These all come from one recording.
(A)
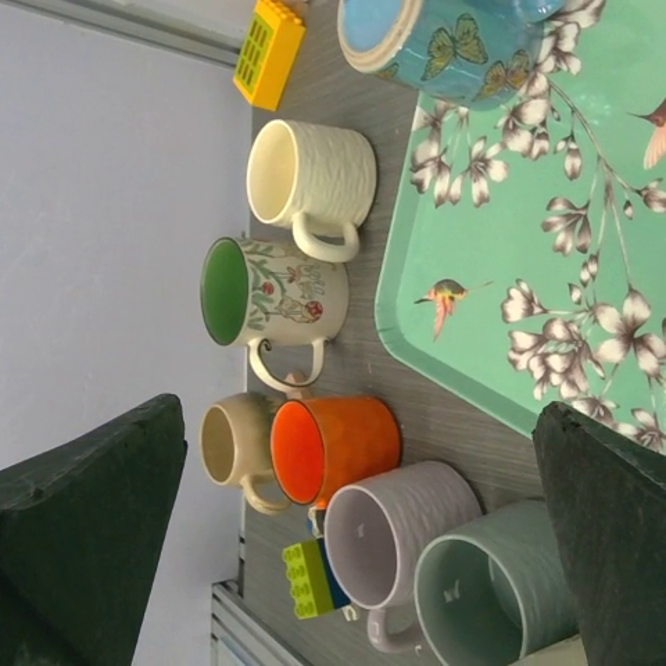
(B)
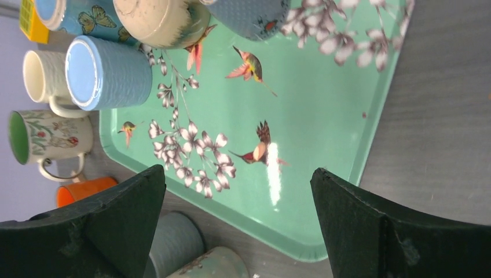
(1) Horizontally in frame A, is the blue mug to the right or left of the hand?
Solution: right
